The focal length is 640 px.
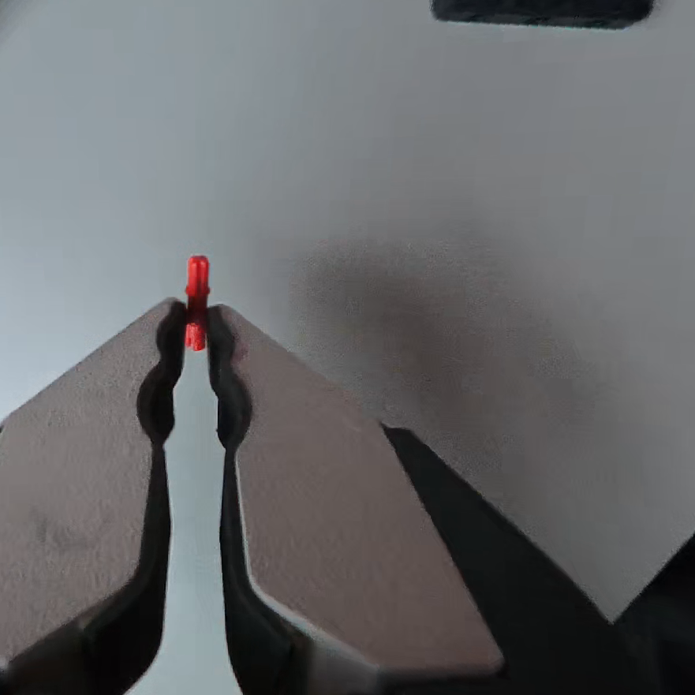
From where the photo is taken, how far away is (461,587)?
7.6 centimetres

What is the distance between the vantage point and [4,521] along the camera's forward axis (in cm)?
7.1

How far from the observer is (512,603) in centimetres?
7.5

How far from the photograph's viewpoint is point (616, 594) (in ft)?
0.765

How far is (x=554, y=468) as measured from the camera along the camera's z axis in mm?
220

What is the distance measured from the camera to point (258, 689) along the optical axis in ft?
0.246

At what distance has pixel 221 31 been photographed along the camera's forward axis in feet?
0.566
